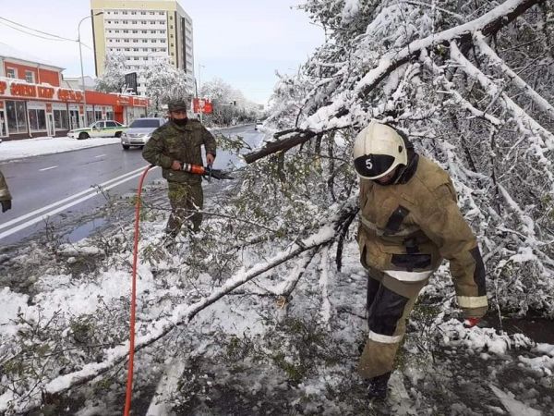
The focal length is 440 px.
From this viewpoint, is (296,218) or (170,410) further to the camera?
(296,218)

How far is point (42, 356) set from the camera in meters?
2.78

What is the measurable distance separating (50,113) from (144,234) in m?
36.4

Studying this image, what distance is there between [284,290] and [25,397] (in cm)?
180

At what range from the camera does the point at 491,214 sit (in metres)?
3.38

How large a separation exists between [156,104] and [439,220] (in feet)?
193

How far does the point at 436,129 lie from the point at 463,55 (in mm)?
848

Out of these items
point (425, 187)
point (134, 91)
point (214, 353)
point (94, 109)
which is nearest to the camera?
point (425, 187)

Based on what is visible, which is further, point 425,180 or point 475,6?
point 475,6

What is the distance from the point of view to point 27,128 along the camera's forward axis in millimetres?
33344

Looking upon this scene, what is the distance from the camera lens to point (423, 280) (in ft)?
8.34

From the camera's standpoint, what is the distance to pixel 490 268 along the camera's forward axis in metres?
3.63

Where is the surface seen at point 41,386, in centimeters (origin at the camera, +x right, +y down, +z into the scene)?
(-142, 107, 266)

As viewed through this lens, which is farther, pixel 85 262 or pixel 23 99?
pixel 23 99

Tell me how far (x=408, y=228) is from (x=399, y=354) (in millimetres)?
1055

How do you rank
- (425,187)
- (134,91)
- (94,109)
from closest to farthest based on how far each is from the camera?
(425,187)
(94,109)
(134,91)

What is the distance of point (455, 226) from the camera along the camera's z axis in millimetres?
2258

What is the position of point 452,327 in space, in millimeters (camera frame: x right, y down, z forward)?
(1417, 963, 3576)

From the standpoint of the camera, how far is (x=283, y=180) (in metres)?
3.42

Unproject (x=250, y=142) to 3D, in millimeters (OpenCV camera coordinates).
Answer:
(-239, -591, 4031)

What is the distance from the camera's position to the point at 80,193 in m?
10.4

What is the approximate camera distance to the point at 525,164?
3.28 m

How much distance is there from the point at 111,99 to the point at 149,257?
47.4m
